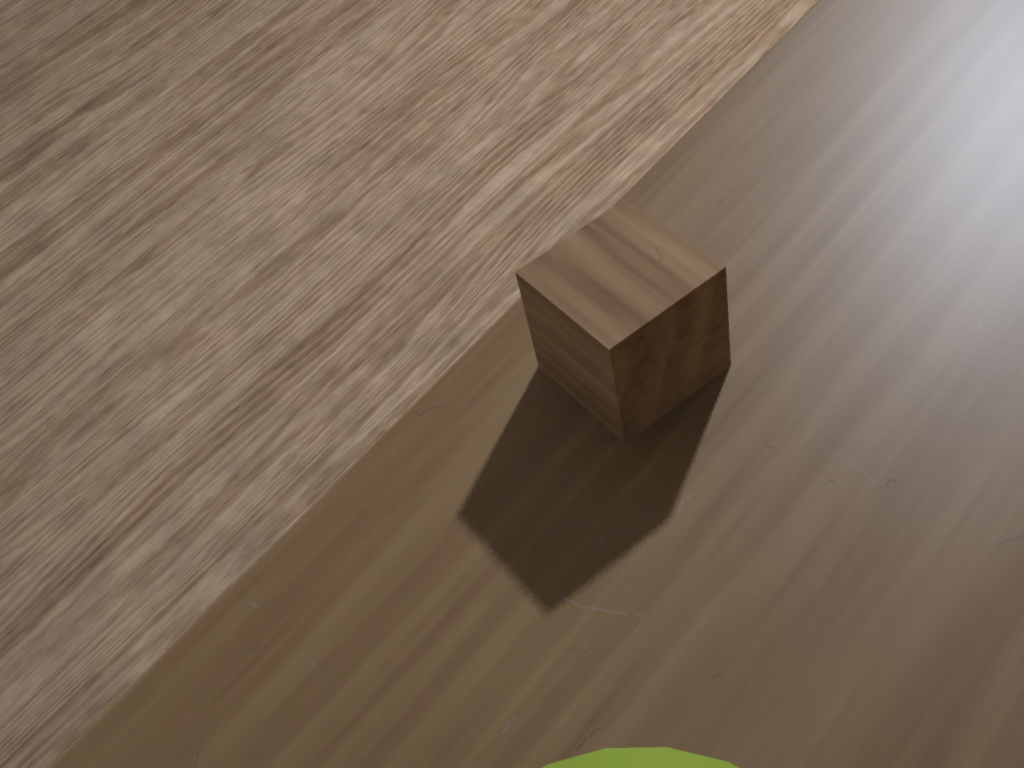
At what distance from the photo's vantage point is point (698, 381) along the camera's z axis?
23.0 cm

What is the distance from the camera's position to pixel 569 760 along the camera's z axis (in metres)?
0.145

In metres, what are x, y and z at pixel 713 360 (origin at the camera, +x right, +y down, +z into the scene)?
(0.040, -0.005, 0.229)

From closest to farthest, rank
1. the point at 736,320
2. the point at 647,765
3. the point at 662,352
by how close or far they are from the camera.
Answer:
the point at 647,765
the point at 662,352
the point at 736,320

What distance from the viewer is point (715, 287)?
21.5cm

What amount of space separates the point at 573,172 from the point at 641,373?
4.353 feet

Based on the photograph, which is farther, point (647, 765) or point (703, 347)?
point (703, 347)

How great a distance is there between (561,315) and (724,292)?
3.1 centimetres

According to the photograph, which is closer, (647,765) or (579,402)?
(647,765)

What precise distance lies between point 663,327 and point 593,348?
13mm

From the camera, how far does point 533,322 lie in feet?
0.754

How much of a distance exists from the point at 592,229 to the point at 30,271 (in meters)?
1.517

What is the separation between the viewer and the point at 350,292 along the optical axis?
56.84 inches

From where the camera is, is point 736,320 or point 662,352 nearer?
point 662,352

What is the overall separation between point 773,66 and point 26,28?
2.010 metres

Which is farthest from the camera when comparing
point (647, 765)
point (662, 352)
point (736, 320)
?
point (736, 320)

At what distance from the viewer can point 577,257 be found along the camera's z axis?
0.221 metres

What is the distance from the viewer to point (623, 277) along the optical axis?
0.216 metres

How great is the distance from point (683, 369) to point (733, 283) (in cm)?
3.4

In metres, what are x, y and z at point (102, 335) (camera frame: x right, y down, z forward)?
(-0.518, -0.061, 1.474)

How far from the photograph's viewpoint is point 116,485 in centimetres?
131.1

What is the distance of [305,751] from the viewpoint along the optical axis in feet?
0.648

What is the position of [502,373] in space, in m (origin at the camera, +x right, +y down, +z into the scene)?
(-0.002, -0.002, 0.244)
